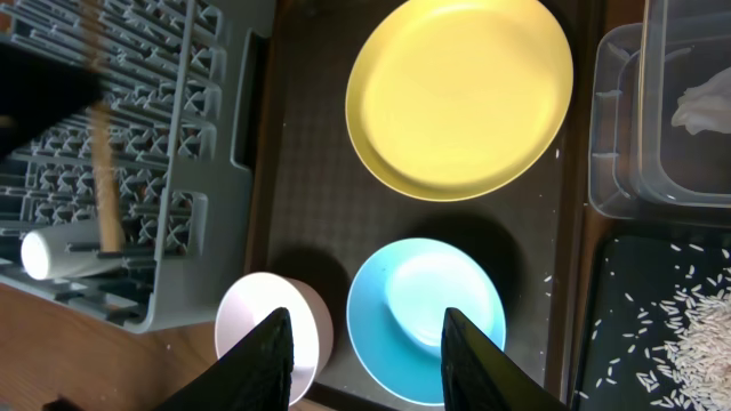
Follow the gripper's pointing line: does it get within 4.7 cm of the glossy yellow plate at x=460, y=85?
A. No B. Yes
A
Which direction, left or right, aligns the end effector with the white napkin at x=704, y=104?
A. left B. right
B
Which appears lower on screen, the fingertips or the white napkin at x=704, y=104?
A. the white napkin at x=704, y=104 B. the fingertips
B
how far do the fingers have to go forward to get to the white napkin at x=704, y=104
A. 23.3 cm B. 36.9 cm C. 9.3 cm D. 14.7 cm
D
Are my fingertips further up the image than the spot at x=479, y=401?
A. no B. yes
B
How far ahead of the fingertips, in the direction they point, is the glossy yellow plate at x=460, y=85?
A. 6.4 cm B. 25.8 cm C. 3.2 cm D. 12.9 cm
B
